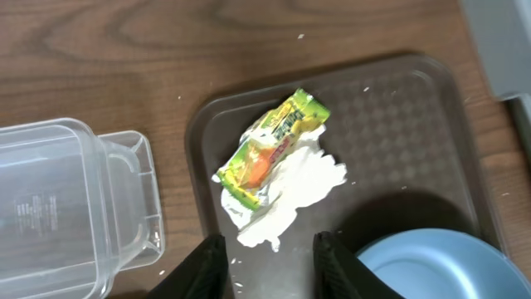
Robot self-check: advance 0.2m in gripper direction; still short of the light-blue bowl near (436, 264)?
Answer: No.
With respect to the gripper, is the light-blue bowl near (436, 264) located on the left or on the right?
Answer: Right.
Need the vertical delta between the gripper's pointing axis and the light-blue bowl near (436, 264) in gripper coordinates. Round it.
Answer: Down by 0.16m.
